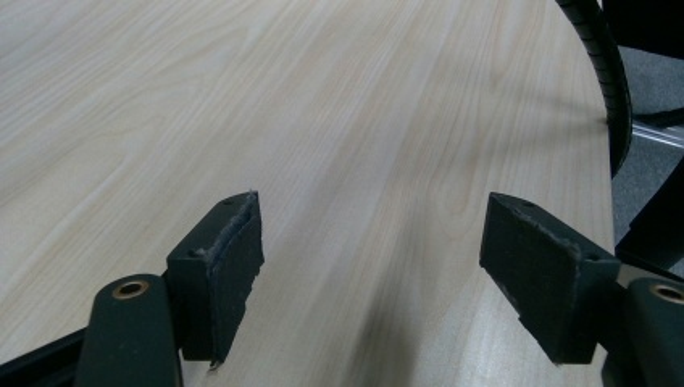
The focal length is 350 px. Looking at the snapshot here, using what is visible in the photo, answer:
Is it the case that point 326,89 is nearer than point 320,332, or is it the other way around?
point 320,332

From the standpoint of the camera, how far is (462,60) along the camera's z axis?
229 millimetres

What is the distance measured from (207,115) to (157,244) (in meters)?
0.078

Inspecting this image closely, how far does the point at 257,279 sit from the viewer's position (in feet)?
0.460

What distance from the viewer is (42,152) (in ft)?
0.566

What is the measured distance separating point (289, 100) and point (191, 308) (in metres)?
0.151

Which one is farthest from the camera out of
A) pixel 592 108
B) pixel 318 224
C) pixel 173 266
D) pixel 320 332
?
pixel 592 108

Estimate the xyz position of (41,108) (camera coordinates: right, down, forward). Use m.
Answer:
(-0.164, -0.046, 0.189)

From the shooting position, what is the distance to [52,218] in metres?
0.152

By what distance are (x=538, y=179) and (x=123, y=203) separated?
0.198 metres

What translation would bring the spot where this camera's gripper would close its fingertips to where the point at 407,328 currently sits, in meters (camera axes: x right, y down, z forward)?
(0.015, 0.043, 0.019)

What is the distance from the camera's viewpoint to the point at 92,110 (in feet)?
0.623

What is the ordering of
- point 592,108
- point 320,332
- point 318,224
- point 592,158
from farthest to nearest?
point 592,108 → point 592,158 → point 318,224 → point 320,332

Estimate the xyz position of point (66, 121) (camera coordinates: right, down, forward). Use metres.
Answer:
(-0.146, -0.038, 0.185)

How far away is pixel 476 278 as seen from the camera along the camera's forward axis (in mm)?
145

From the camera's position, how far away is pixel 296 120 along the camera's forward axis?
19.2 centimetres

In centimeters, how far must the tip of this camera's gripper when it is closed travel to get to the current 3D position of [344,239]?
4.1

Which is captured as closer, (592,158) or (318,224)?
(318,224)

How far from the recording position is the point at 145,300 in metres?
0.062

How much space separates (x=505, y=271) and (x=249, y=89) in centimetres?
17.0

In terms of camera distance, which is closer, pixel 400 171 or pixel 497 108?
pixel 400 171

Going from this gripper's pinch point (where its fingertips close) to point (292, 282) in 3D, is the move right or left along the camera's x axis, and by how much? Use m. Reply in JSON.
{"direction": "left", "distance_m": 0.029}

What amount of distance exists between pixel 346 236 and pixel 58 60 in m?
0.210

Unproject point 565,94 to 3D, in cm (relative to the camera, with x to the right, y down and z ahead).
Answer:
(13.7, -6.1, 21.3)

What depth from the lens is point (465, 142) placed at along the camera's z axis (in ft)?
0.613

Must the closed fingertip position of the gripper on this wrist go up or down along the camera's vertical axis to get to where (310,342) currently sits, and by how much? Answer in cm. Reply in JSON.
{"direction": "down", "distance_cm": 4.7}

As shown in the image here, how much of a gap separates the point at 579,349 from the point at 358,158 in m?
0.124
